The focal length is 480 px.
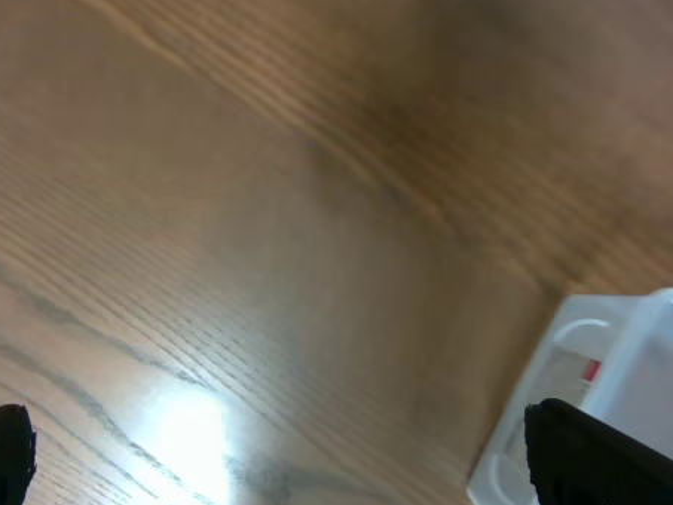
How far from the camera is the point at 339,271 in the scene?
344 millimetres

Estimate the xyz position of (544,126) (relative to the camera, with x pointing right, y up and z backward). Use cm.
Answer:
(14.9, 9.0, -36.0)

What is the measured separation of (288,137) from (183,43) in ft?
0.330

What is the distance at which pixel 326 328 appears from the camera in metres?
0.342

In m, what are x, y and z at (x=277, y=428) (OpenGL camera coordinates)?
(-0.043, -0.125, -0.338)

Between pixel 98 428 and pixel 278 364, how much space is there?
13.5cm

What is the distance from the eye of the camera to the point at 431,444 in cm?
34.9

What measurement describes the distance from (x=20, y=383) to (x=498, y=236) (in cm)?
35.6

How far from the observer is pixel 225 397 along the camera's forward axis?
33.5 cm

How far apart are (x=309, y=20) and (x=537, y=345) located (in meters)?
0.284

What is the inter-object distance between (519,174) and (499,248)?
0.055 meters

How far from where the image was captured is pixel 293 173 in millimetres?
342

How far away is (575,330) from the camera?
1.065 ft

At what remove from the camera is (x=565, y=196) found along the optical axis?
36.1 cm

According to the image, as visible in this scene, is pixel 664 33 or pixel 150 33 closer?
pixel 150 33

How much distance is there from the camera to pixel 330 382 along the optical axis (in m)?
0.342

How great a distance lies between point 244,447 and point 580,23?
15.36 inches

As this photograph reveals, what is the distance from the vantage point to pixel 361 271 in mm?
345

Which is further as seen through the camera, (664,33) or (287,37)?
(664,33)

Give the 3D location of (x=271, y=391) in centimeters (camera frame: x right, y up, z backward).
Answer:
(-4.7, -9.8, -33.8)

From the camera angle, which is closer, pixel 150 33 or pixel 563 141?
pixel 150 33
